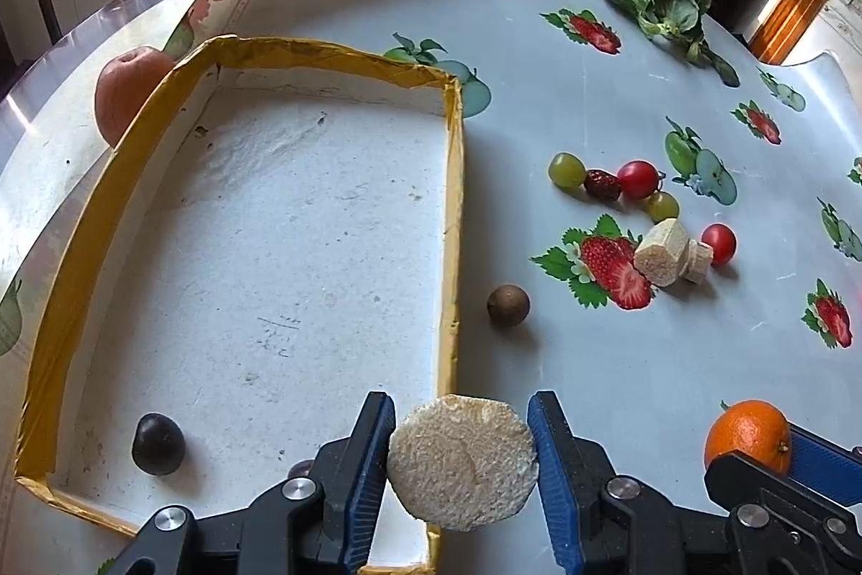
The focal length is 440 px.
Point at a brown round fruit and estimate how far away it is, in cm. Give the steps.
Location: (508, 305)
Edge pixels: (502, 284), (515, 327)
Apparent size = sqrt((515 - 502)^2 + (327 - 284)^2) = 45 px
Actual size: about 2.2 cm
Depth = focal length * actual size / apparent size = 440 * 2.2 / 45 = 21.5 cm
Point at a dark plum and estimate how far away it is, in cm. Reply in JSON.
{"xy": [158, 444], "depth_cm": 14.6}
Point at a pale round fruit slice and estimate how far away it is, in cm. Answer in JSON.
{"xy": [462, 471], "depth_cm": 9.7}
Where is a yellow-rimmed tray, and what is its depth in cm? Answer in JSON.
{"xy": [455, 221], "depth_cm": 21.3}
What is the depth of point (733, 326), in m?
0.277
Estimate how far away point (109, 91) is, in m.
0.193
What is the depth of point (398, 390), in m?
0.204
